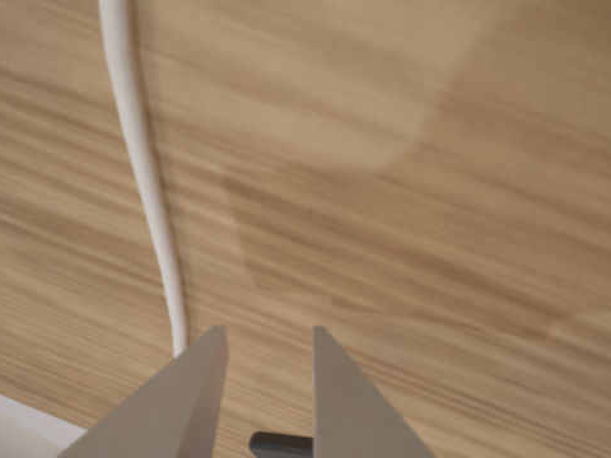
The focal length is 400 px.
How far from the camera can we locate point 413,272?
0.347 ft

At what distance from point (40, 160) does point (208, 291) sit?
0.210ft

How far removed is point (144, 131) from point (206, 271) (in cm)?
5.2

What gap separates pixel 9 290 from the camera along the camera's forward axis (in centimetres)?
18.1

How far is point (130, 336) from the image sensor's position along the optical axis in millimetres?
178

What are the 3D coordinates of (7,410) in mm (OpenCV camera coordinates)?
(-258, 157, 345)

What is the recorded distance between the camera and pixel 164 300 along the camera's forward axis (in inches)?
5.90

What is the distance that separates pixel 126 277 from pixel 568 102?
0.140 metres

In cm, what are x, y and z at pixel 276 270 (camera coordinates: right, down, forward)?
(-0.9, 1.2, 12.0)

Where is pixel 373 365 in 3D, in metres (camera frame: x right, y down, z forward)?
(0.024, 0.048, 0.140)

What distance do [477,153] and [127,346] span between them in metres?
0.173

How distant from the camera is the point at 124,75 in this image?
0.275 ft

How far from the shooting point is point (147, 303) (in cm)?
15.5

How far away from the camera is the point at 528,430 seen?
0.141m

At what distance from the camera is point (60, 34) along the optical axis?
0.087 metres

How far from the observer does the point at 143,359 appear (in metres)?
0.191

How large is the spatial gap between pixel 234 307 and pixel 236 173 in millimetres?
58
